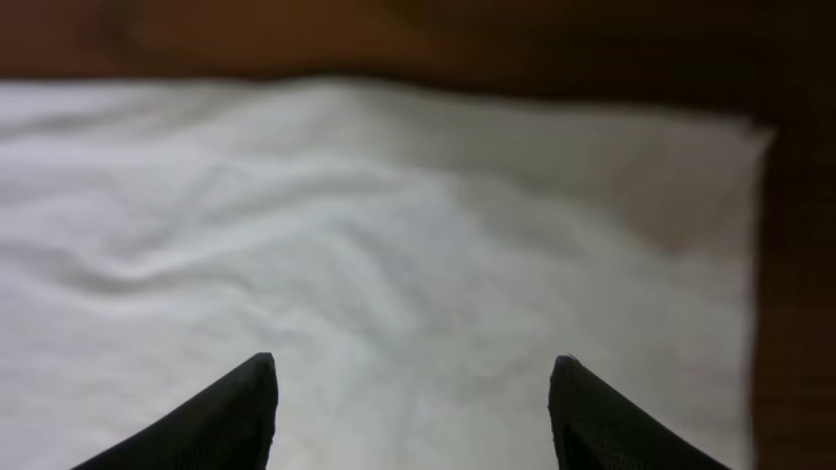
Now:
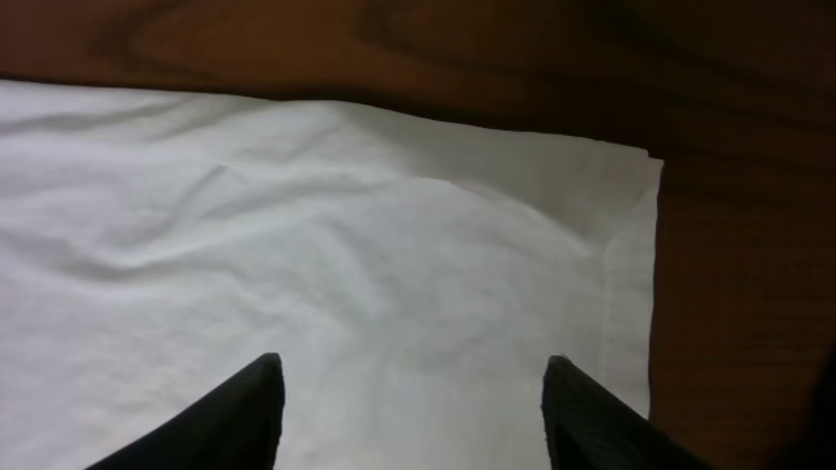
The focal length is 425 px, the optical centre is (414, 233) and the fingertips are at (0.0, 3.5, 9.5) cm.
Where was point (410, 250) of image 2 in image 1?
[437, 256]
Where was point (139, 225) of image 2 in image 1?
[138, 232]
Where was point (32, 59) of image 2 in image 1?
[25, 57]
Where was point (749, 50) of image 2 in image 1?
out of view
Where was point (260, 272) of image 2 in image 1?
[269, 282]
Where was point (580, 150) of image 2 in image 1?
[651, 130]
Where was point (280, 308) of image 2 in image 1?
[292, 323]
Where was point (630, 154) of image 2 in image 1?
[718, 136]
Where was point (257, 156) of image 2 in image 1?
[259, 152]
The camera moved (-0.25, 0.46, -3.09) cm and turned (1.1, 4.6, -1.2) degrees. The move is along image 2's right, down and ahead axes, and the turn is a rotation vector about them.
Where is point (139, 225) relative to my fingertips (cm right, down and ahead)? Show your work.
In image 1: (138, 232)
Lens distortion: small
Without the rotation = (138, 232) rotated by (-1.1, -4.6, 1.2) degrees = (87, 234)
Disparity in x = 87 - 139 = -52 px
Pixels from centre = 87 - 414 = -327 px
Depth = (focal length * move right - pixels from centre * move ahead) / disparity = (425 * (-0.25) - (-327) * (-3.09)) / (-52) = (-106.25 - 1010.43) / (-52) = -1116.68 / (-52) = 21.5 cm
Right of the camera ≈ -14.1 cm
Down from the camera ≈ -0.4 cm
Offset = (right, down, depth) - fingertips = (-14.1, -0.4, 21.5) - (0.0, 3.5, 9.5) = (-14.1, -3.9, 12.0) cm
Would closing now pinch that exact spot? no
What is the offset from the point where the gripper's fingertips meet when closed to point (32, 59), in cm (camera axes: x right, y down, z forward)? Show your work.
In image 1: (25, 57)
Lens distortion: small
Without the rotation = (25, 57) rotated by (-1.1, -4.6, 1.2) degrees = (-35, 43)
Disparity in x = -35 - 32 = -67 px
Pixels from centre = -35 - 414 = -449 px
Depth = (focal length * move right - pixels from centre * move ahead) / disparity = (425 * (-0.25) - (-449) * (-3.09)) / (-67) = (-106.25 - 1387.41) / (-67) = -1493.66 / (-67) = 22.3 cm
Right of the camera ≈ -20.3 cm
Down from the camera ≈ -9.3 cm
Offset = (right, down, depth) - fingertips = (-20.3, -9.3, 22.3) - (0.0, 3.5, 9.5) = (-20.3, -12.8, 12.8) cm
Would closing now pinch that exact spot? no
